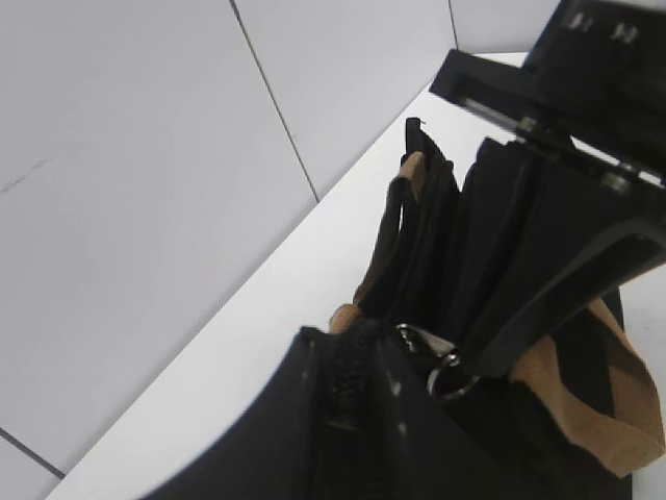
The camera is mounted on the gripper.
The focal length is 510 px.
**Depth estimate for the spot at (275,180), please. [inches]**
In this image, the depth of the spot at (275,180) is roughly 21.4 inches.

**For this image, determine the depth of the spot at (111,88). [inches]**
In this image, the depth of the spot at (111,88) is roughly 15.3 inches.

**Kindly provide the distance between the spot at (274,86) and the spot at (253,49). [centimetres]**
The distance of the spot at (274,86) from the spot at (253,49) is about 4.3 centimetres.

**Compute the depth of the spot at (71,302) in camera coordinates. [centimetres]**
From where the picture was taken, the spot at (71,302) is about 42.2 centimetres away.

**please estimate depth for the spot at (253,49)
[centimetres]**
The distance from the camera to the spot at (253,49) is 47.6 centimetres.

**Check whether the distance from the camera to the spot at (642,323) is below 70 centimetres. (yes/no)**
yes

